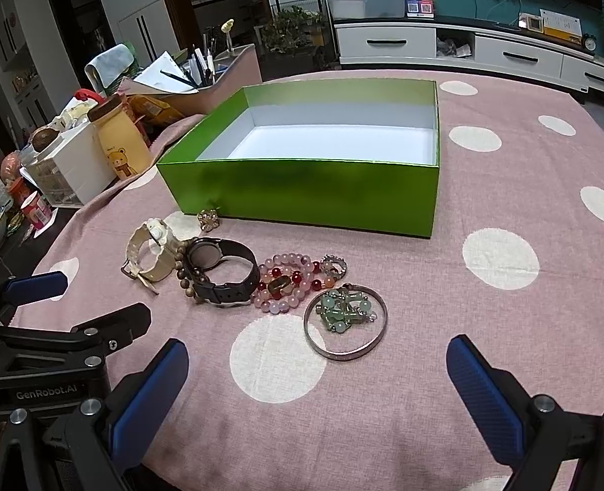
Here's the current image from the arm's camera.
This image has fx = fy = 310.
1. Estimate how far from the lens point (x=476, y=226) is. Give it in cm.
25.0 centimeters
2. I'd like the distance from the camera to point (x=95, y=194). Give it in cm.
45.0 centimeters
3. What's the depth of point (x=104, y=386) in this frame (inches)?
3.7 inches
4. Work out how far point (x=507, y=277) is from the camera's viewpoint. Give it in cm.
20.9 centimeters
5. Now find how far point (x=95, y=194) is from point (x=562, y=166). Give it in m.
0.710 meters
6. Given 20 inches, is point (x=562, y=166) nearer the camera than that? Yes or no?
Yes
